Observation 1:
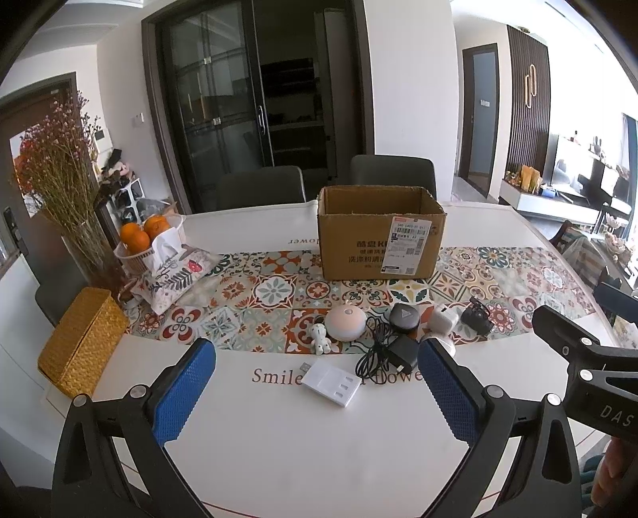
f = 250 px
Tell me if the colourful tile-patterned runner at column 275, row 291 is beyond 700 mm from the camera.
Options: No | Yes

No

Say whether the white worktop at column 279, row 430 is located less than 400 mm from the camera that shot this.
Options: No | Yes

Yes

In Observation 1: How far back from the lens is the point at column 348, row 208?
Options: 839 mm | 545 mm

545 mm

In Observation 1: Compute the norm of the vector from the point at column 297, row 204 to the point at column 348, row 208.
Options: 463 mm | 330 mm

330 mm

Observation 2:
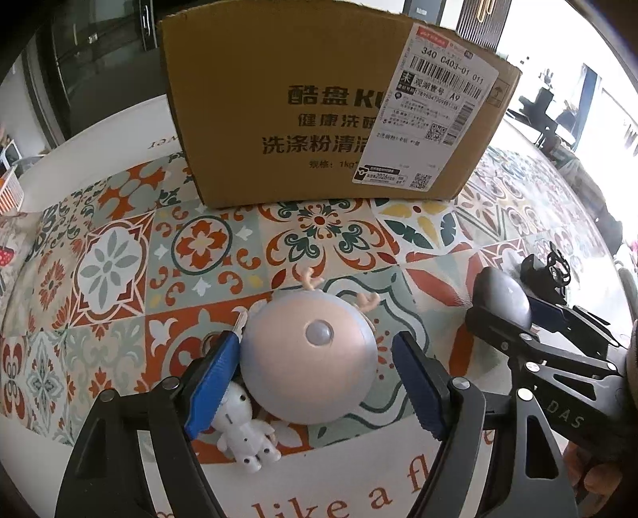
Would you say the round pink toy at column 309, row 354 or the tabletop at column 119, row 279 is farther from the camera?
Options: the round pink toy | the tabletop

the tabletop

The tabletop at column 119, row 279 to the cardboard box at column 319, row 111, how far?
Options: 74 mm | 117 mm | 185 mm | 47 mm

185 mm

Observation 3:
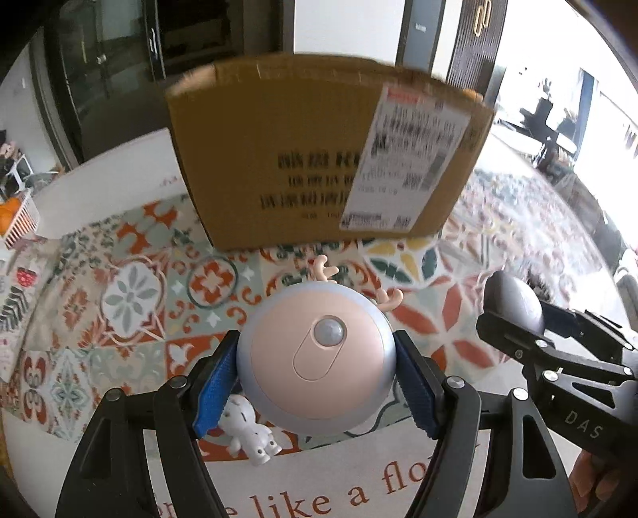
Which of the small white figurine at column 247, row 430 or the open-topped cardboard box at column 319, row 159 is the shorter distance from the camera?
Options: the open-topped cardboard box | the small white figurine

the small white figurine

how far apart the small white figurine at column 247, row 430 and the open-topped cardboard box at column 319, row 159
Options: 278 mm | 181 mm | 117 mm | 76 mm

181 mm

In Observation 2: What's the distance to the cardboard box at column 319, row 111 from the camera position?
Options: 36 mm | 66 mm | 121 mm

121 mm

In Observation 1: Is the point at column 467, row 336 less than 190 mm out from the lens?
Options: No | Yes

No

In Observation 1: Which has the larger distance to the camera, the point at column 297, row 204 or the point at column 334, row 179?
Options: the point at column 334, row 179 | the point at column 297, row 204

the point at column 334, row 179

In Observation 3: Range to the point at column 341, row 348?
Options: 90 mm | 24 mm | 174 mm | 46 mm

90 mm

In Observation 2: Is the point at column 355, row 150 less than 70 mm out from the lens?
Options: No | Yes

No

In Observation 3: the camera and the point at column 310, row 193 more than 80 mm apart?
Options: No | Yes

Yes

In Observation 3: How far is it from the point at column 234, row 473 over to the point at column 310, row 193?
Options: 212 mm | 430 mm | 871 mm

212 mm

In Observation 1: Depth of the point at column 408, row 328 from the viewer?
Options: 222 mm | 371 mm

371 mm

